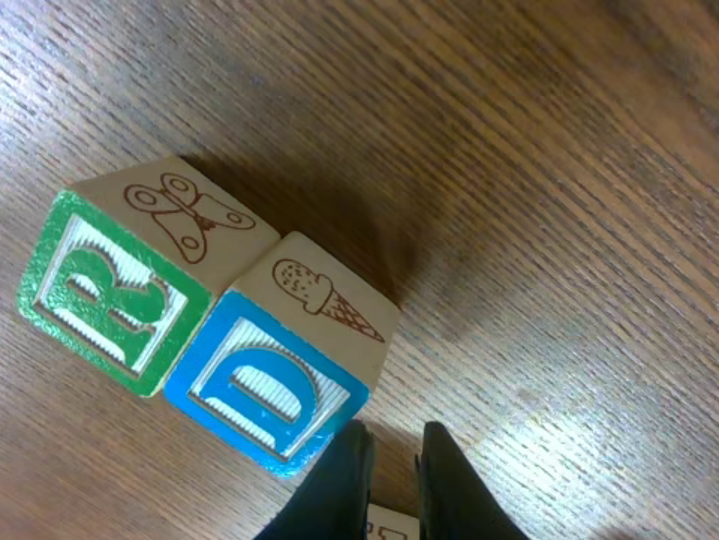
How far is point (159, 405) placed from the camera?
0.448ft

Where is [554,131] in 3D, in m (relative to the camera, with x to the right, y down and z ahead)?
(0.036, -0.026, 0.088)

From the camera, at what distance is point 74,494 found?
0.160m

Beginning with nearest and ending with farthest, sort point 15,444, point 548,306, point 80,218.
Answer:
point 80,218
point 548,306
point 15,444

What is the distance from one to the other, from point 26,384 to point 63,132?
7.8 cm

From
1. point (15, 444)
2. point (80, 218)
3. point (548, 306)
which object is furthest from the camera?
point (15, 444)

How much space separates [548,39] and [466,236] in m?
0.039

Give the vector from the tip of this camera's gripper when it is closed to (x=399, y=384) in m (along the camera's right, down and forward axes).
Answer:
(0.004, -0.007, 0.022)

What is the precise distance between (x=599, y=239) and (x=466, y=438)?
0.058m

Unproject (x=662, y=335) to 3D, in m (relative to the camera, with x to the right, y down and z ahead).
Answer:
(0.064, 0.014, 0.097)

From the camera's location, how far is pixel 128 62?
102mm

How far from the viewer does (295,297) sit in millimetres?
87

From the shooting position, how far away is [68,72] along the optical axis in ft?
0.346

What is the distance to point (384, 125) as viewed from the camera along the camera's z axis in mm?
94

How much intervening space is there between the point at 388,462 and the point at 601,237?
0.252 ft

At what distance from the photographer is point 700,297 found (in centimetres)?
9.3

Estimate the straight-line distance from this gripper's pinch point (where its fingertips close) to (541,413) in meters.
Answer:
0.040

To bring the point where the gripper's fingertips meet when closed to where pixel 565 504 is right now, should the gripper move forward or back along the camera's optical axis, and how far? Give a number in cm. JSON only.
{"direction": "forward", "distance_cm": 2.4}

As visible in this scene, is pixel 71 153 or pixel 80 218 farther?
pixel 71 153

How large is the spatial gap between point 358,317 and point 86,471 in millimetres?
116

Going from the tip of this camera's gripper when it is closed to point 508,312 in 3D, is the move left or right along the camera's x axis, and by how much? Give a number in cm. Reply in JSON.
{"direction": "right", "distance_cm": 2.6}

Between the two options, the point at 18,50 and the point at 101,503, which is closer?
the point at 18,50

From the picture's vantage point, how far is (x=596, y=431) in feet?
0.359

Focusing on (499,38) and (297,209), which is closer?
(499,38)

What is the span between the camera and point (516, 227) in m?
0.096

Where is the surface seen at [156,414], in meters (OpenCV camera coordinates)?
(-0.056, 0.040, 0.138)
